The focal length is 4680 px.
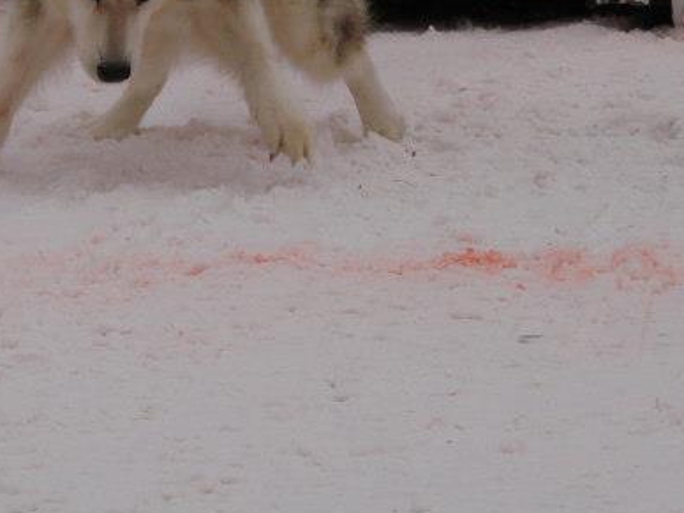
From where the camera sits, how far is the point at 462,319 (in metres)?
7.27

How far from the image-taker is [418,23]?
13.1 m

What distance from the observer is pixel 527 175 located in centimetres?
929

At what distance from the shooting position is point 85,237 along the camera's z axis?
27.2 ft

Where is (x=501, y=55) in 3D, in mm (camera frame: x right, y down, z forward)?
(404, -509, 11868)

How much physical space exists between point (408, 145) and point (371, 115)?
0.30m

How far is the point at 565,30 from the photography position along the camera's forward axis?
496 inches

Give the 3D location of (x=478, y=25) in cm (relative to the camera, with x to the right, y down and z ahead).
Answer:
(38, -64, 1303)

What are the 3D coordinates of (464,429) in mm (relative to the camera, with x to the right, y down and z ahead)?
(161, 228, 6179)

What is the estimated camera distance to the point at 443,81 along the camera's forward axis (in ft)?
36.7

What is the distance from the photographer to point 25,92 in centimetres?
939

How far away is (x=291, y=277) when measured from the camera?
7.77 meters

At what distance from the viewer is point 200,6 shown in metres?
9.23
